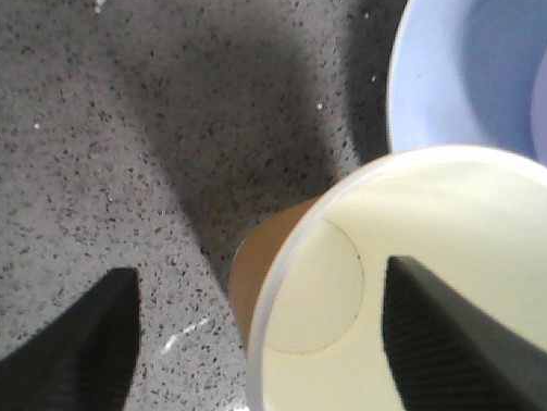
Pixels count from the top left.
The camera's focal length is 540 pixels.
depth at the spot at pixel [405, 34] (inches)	9.1
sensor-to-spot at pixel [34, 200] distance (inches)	8.5
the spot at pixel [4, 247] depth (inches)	8.4
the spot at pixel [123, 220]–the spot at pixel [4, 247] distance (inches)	1.8
